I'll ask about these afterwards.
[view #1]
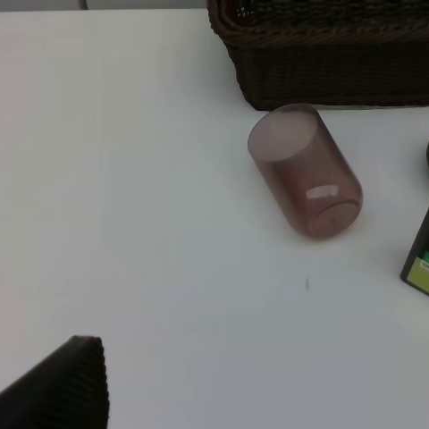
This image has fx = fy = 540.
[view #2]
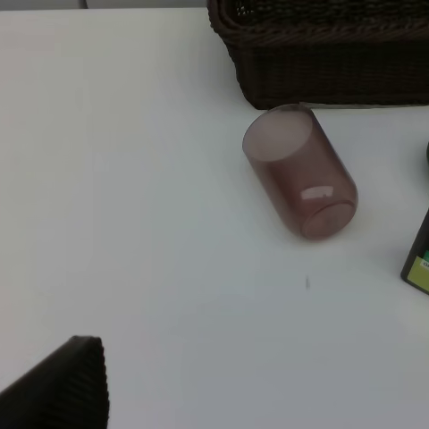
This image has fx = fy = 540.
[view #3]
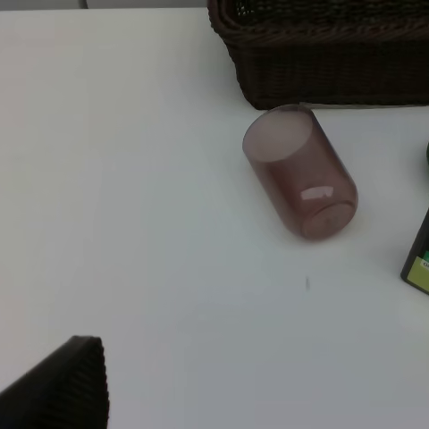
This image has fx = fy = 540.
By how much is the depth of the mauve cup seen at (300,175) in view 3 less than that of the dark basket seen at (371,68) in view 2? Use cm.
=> 7.9
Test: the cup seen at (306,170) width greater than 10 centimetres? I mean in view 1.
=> no
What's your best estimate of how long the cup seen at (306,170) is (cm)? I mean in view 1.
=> 11.2
